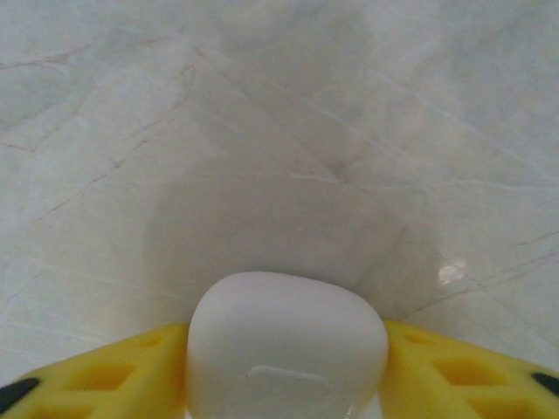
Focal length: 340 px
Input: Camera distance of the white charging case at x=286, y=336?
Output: Somewhere near 6.9 centimeters.
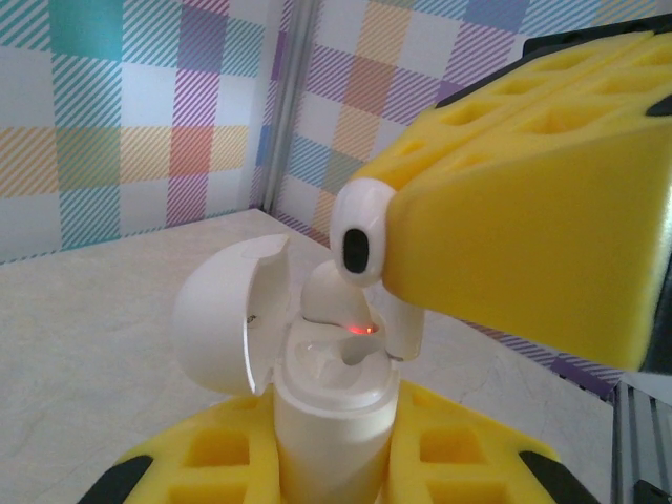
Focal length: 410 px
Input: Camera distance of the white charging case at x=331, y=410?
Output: Somewhere near 6.7 centimeters.
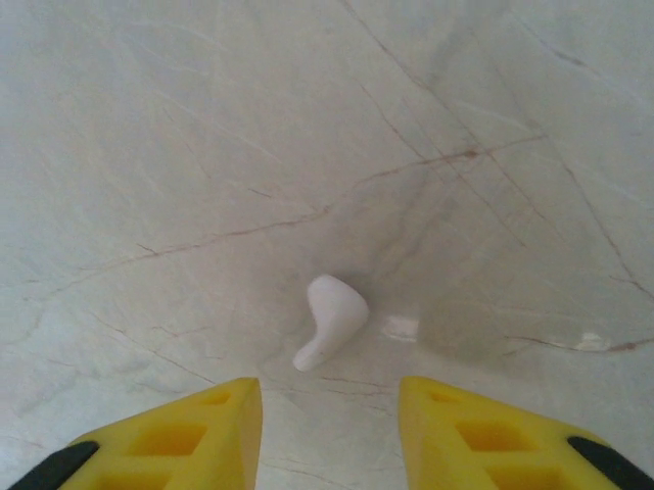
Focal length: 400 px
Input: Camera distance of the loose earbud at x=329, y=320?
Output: Somewhere near 10.7 centimeters.
